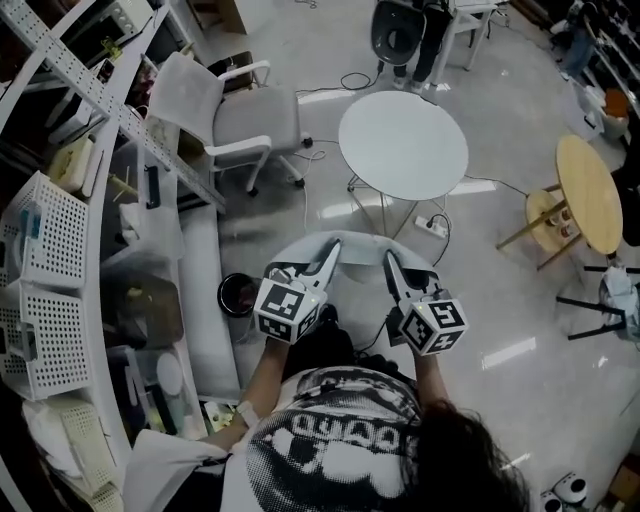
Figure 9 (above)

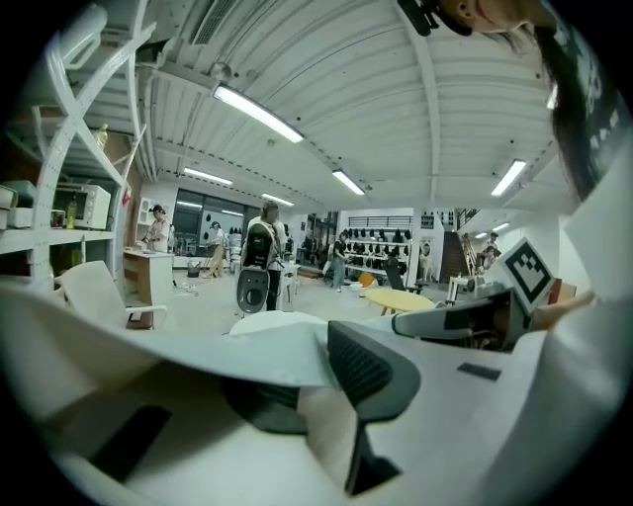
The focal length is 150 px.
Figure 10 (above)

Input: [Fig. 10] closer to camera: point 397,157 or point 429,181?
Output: point 397,157
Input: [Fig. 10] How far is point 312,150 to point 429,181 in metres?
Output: 2.66 m
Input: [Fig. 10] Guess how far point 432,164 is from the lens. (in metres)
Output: 1.90 m
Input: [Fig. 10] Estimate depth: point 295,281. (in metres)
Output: 2.25 m
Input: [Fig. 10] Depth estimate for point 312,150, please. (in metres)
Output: 2.31 m
